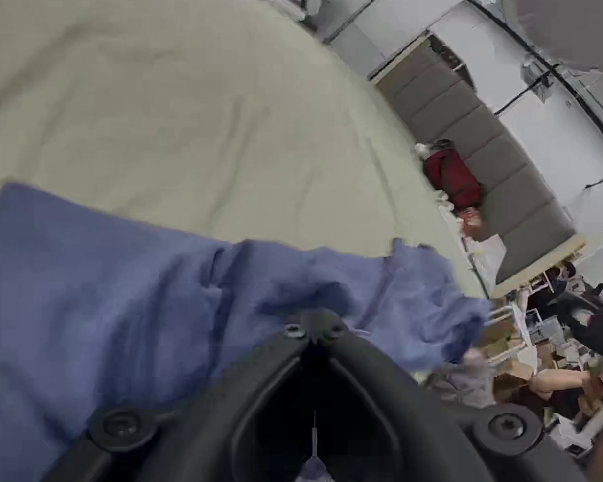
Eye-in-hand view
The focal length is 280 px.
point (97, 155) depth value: 140 millimeters
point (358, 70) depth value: 2561 millimeters
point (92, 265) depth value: 109 millimeters
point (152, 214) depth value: 157 millimeters
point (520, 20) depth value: 822 millimeters
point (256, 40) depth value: 430 millimeters
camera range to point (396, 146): 750 millimeters
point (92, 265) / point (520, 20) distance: 1846 millimeters
